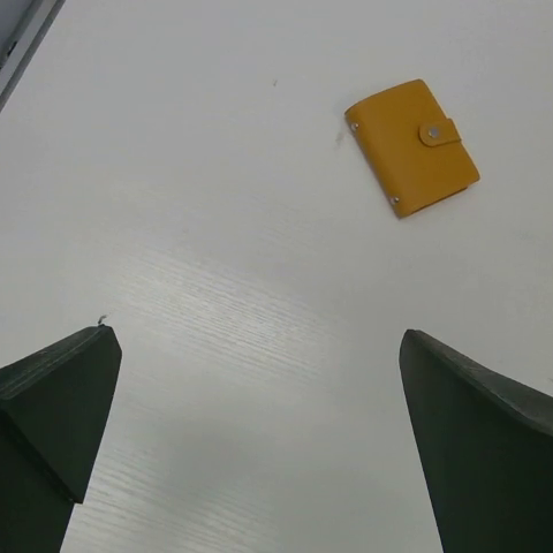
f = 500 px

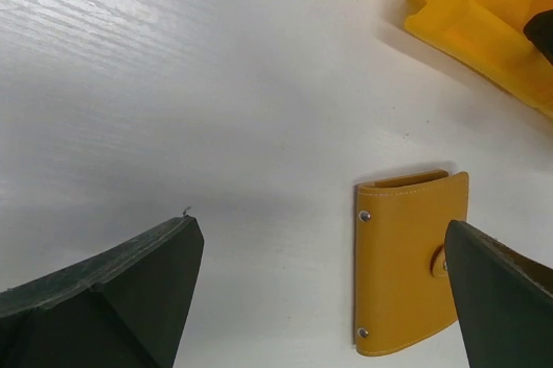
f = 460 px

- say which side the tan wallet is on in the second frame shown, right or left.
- Right
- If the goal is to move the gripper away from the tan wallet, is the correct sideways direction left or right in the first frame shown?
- Left
